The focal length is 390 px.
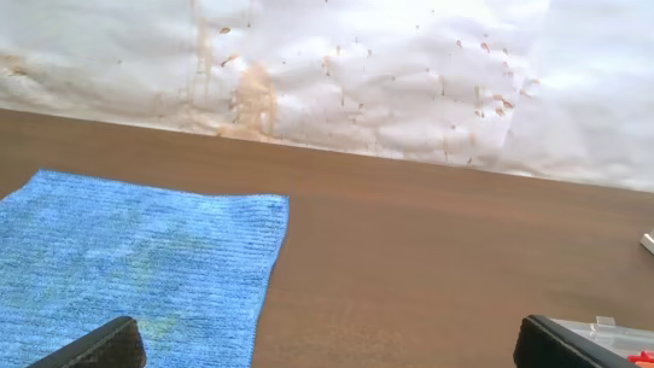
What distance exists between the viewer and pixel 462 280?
1.273 ft

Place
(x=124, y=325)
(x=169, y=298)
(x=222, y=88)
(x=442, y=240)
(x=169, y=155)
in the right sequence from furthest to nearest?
1. (x=222, y=88)
2. (x=169, y=155)
3. (x=442, y=240)
4. (x=169, y=298)
5. (x=124, y=325)

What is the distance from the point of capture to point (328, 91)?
0.593 m

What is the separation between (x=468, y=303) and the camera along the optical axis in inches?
14.13

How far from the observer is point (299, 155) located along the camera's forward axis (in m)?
0.599

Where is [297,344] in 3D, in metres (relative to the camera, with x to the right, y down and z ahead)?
(-0.023, 0.123, 0.295)

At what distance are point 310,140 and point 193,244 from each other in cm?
29.7

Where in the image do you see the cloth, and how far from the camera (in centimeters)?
[112,281], 32.3 centimeters

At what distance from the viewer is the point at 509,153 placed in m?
0.625

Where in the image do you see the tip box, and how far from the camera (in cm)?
(653,358), 25.1 cm

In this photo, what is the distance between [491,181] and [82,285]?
53.9cm

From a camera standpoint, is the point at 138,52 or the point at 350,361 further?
the point at 138,52

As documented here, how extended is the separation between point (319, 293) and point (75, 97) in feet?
1.732

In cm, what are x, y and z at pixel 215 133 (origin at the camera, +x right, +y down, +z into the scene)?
(-17.9, -8.1, 62.7)

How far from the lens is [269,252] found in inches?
15.00

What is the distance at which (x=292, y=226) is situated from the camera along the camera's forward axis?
433 millimetres

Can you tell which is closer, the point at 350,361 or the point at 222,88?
the point at 350,361

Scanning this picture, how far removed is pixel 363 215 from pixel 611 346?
262 mm

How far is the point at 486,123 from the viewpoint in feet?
1.989
